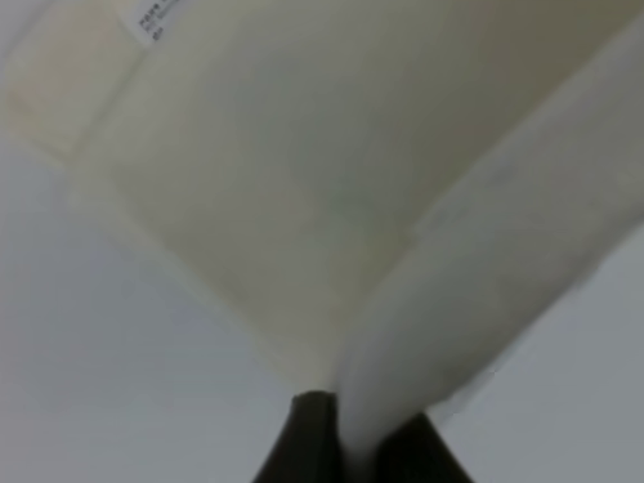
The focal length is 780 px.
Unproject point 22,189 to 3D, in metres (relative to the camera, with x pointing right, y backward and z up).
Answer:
(-0.080, -0.212, 0.014)

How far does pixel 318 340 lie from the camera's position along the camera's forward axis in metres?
0.23

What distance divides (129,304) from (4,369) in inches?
1.55

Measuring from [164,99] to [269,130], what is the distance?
0.03m

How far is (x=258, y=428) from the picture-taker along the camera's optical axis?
224mm

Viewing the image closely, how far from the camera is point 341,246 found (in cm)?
22.2

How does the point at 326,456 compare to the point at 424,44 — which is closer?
the point at 326,456

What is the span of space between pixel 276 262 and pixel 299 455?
0.13 m

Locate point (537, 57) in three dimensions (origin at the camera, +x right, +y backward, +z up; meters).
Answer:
(0.059, -0.212, 0.050)

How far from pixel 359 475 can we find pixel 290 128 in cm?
13.0

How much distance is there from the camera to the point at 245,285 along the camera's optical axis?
22.4cm

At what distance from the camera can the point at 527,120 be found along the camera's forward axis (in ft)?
0.70

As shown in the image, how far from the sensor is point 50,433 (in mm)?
226

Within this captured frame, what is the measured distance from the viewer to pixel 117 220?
0.720 feet

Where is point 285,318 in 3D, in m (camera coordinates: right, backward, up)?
(-0.011, -0.225, -0.022)

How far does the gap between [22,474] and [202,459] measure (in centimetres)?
5.2

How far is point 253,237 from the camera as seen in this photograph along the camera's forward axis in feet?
0.73

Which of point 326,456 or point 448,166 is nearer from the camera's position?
point 326,456

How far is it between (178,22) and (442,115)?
0.07 metres

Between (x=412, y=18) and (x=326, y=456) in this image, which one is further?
(x=412, y=18)

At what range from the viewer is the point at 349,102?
8.44 inches
